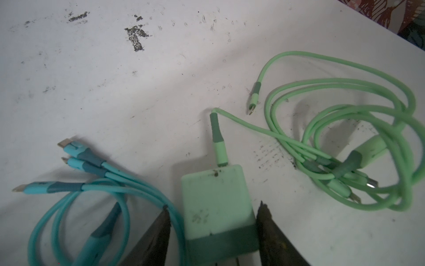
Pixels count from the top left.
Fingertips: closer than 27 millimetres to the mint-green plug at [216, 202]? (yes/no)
Yes
